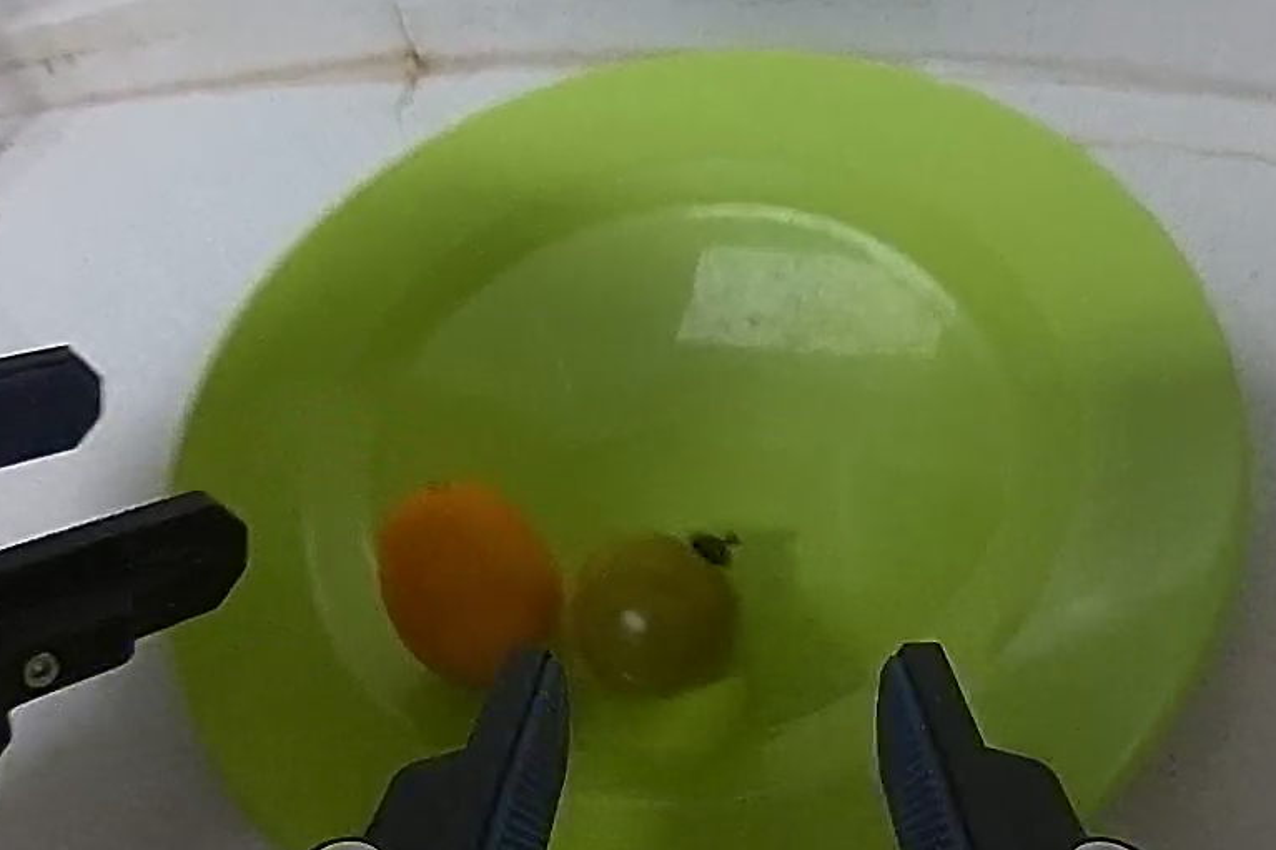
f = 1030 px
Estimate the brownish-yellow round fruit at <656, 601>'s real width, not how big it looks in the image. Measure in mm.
28 mm
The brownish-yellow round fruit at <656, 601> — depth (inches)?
6 in
